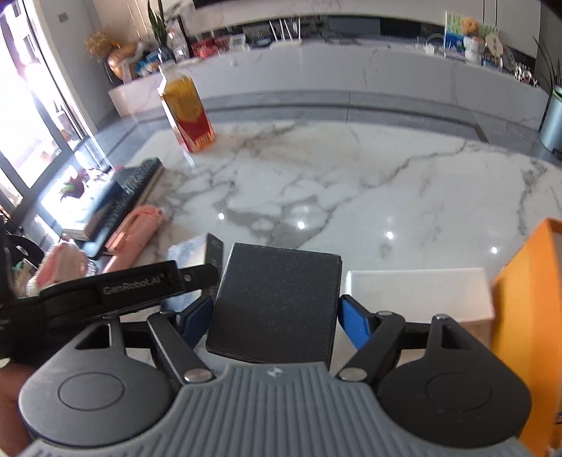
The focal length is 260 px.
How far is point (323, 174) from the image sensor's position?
37.5cm

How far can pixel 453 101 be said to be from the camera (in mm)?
1181

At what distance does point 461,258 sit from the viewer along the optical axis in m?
0.254

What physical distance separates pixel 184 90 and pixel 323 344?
444 mm

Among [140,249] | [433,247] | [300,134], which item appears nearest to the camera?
[433,247]

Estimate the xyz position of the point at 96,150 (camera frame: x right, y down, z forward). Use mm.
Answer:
(-1474, -700, 1687)

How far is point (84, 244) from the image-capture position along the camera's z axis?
0.341 m

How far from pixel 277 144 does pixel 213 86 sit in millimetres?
1522

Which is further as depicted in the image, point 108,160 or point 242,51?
point 108,160

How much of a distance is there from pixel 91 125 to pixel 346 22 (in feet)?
7.586

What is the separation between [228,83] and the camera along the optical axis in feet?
5.116

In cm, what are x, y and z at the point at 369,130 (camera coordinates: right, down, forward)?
(16.6, -19.1, 42.8)

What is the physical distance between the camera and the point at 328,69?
1321mm

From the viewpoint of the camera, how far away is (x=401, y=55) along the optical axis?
3.592 ft

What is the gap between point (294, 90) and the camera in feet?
4.916

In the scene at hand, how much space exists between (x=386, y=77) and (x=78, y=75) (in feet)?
8.099

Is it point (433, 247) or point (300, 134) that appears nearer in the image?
point (433, 247)

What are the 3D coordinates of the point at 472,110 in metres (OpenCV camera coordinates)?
(1.218, -0.787, 1.163)

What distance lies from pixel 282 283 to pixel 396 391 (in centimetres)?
7.6

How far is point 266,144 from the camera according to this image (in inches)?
17.57

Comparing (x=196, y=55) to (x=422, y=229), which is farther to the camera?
(x=196, y=55)

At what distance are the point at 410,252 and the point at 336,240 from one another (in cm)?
8.9

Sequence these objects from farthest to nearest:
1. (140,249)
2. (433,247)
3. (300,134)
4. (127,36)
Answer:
(127,36)
(300,134)
(140,249)
(433,247)
